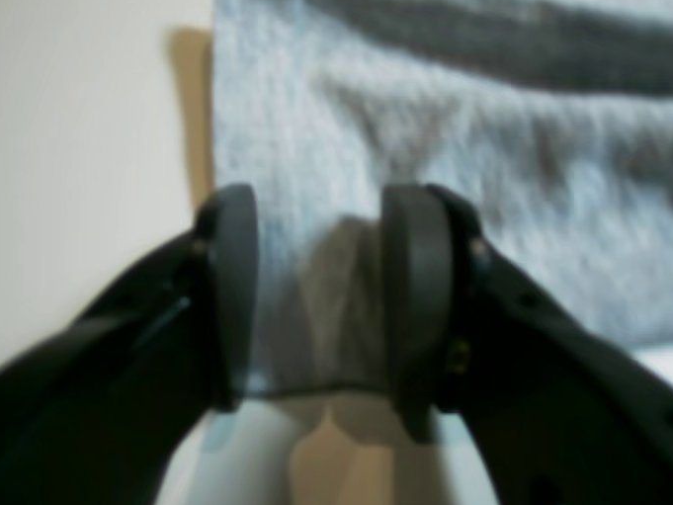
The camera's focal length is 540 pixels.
### Is the gap between the camera and the spot at (515,436) smaller than 200 mm? Yes or no?
Yes

### How far does the spot at (63,290) lie from the point of view of this shot?
It's about 118 mm away.

### Depth estimate for the spot at (631,11), please.
The camera is 131 mm from the spot at (631,11).

### How far does the camera sit from the spot at (270,296)?
It's 107 mm away.

